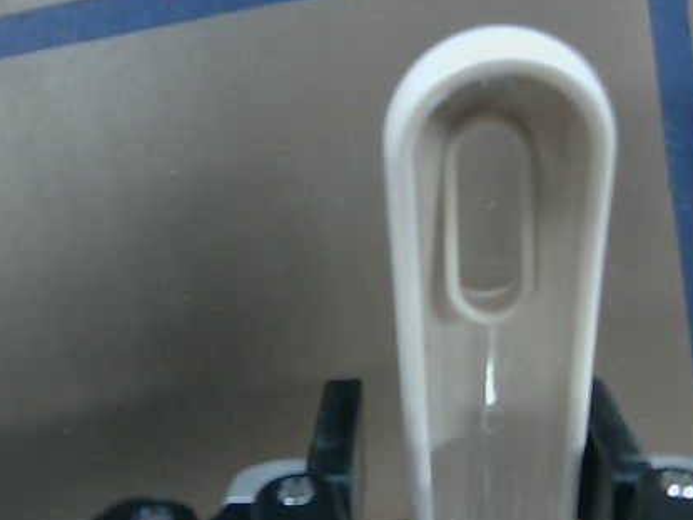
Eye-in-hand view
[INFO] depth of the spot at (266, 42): 19.6 centimeters
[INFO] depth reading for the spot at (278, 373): 21.9 centimeters
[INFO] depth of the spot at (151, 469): 23.0 centimeters
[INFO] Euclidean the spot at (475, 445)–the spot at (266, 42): 11.0 centimeters
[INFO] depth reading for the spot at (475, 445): 17.8 centimeters
